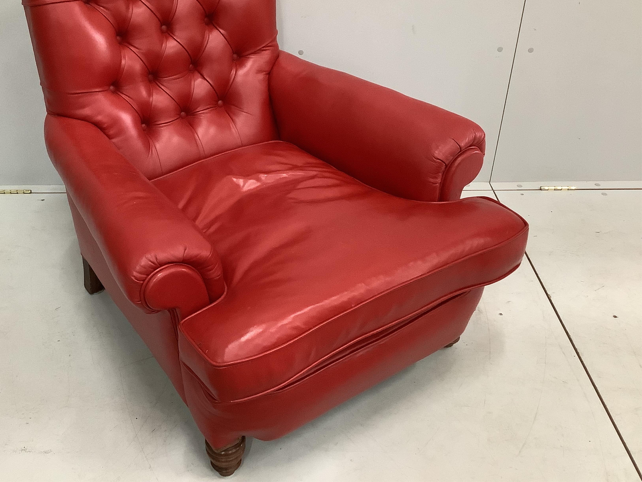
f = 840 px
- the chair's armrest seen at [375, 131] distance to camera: 1.70 m.
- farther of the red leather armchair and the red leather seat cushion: The red leather armchair.
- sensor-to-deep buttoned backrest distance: 1.81 m.
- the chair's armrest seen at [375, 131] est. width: 0.19 m.
